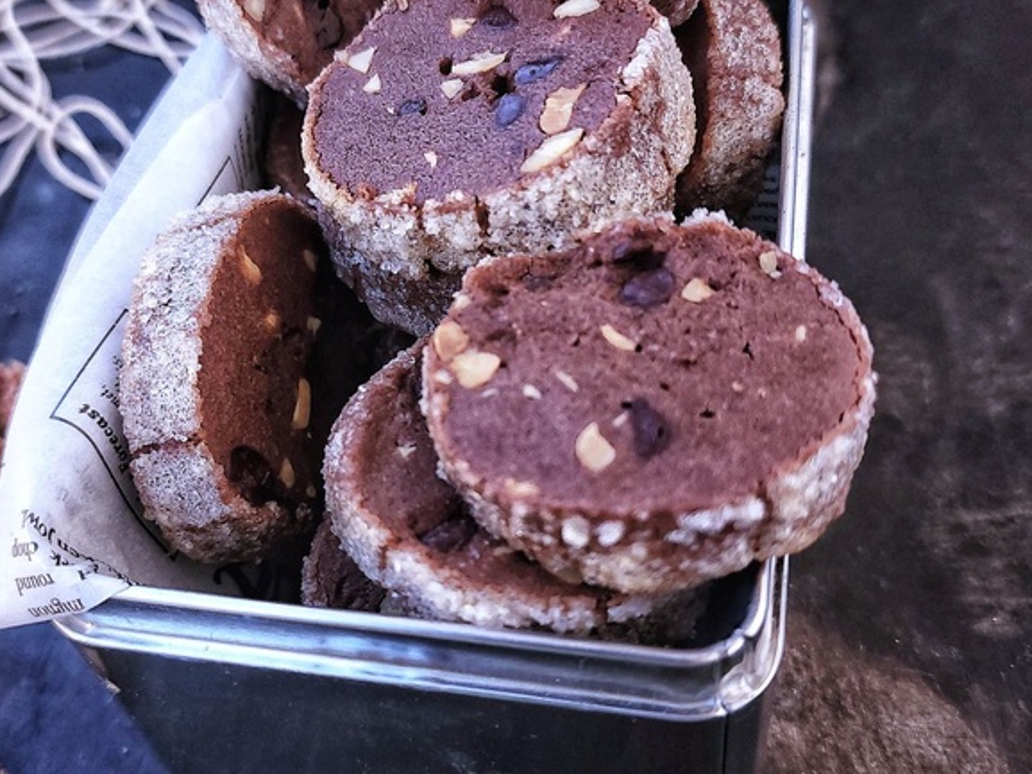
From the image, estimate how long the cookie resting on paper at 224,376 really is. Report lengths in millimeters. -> Roughly 44 millimeters.
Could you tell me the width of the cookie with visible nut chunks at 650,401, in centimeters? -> 4.7 centimeters wide.
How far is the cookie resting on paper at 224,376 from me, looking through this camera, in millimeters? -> Close to 208 millimeters.
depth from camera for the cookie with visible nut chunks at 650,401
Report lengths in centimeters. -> Maybe 18.4 centimeters.
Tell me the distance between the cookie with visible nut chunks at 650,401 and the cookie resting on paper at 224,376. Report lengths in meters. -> I'd say 0.053 meters.
